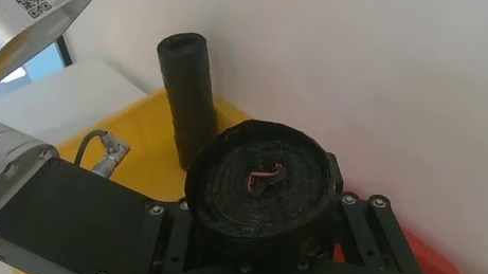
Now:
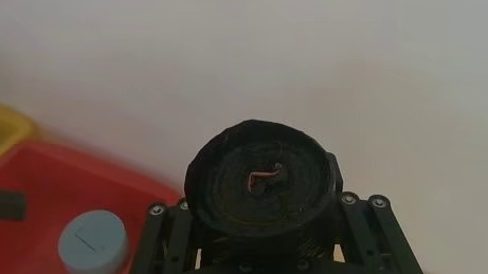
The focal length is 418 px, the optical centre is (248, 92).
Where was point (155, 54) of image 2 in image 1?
[481, 97]
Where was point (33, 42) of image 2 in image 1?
[313, 63]
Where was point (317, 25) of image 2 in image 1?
out of view
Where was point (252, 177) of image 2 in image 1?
on the gripper
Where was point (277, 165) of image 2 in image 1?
on the gripper
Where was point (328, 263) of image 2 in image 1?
on the gripper
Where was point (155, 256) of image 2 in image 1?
on the gripper
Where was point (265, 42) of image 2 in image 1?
out of view
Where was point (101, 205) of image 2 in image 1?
hidden
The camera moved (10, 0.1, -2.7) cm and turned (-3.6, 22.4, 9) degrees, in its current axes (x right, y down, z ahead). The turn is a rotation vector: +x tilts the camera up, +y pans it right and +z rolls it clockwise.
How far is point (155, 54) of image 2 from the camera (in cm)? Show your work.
Match in image 1: (481, 97)
Lens distortion: small
Without the rotation = (481, 97) rotated by (3.6, -22.4, -9) degrees = (295, 51)
Disparity in x = 295 - 155 = 140 px
Pixels from centre = 295 - 248 = 47 px
Depth = (focal length · move right - pixels from centre · move ahead) / disparity = (418 · 10 - 47 · (-2.7)) / 140 = (4180 - (-126.9)) / 140 = 4306.9 / 140 = 30.8 cm
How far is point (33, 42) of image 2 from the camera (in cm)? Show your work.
Match in image 1: (313, 63)
Lens distortion: small
Without the rotation = (313, 63) rotated by (3.6, -22.4, -9) degrees = (140, 39)
Disparity in x = 140 - 33 = 107 px
Pixels from centre = 140 - 248 = -108 px
Depth = (focal length · move right - pixels from centre · move ahead) / disparity = (418 · 10 - (-108) · (-2.7)) / 107 = (4180 - 291.6) / 107 = 3888.4 / 107 = 36.3 cm
